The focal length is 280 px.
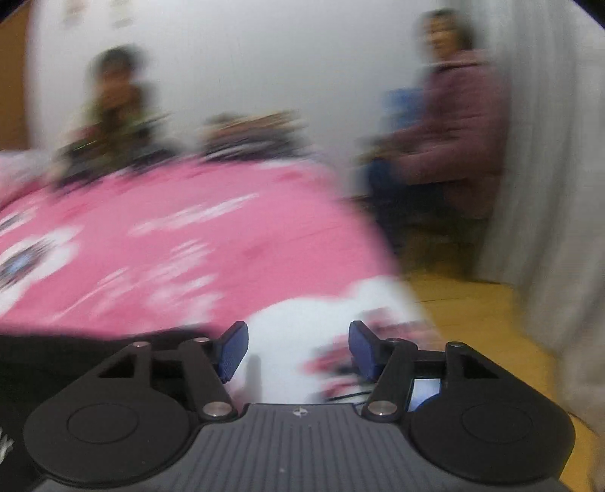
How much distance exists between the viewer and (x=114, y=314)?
0.194 meters

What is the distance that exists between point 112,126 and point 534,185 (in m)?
1.524

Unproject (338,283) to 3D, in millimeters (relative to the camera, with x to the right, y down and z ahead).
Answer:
(29, 20, 224)

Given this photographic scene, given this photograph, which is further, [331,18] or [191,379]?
[331,18]

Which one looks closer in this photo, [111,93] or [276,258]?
[276,258]

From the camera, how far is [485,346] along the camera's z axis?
738mm

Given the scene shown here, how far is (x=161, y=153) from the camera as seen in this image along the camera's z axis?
66.1 cm

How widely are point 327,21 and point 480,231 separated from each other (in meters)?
1.279

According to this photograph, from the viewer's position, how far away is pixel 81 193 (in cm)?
56.7

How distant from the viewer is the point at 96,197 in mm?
515

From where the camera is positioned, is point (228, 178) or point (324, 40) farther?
point (324, 40)

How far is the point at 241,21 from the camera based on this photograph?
105.9 centimetres

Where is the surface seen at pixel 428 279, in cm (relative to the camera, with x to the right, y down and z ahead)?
(50.9, 8.1, 105.4)

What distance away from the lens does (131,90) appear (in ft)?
2.397

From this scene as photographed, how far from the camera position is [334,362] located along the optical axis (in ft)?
0.519

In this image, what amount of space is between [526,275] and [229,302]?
1101 mm

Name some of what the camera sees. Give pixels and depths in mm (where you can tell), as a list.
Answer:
- curtain (548,189)
- pink flowered blanket (189,235): 306 mm
- black garment (64,360)
- maroon jacket (454,125): 683 mm

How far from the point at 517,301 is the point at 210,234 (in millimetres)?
1124
